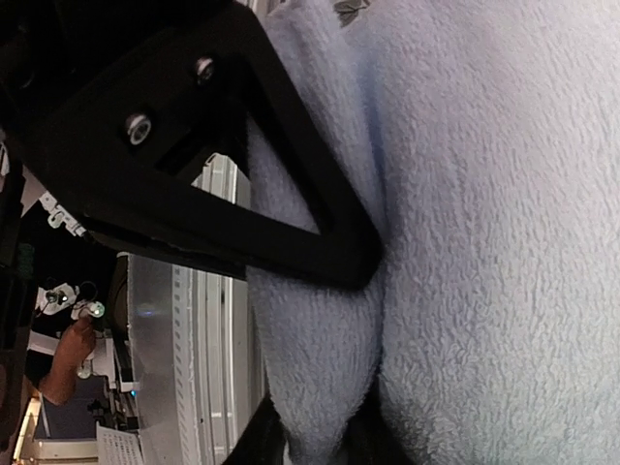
How far does pixel (525, 45) lie from the point of view of this shot in meters? Reply in plain English. -> It's about 0.058 m away.
How far does pixel (262, 383) lie from the point of view of this shot in meters? Reply in plain English. -> It's about 0.173 m away.
How far does pixel (411, 336) lie from the point of view of this shot in meters? Reply in plain English. -> It's about 0.071 m away.
How far does pixel (140, 96) lie from the point of view of this shot in meters? Reply in plain English. -> It's about 0.055 m away.
How far does pixel (459, 75) lie from the point of view of this shot in meters? Reply in plain English. -> It's about 0.066 m away.
How far does pixel (296, 223) lie from the point of view of this shot in meters? Reply in plain English. -> It's about 0.075 m away.
From where this photo was taken, how far away is pixel (129, 275) in meters? Reply in plain English. -> The depth is 0.566 m.
Measure pixel (459, 75) to pixel (129, 275), straight line. (Unit: meters) Reply in plain English. -> Best guess: 0.643 m.
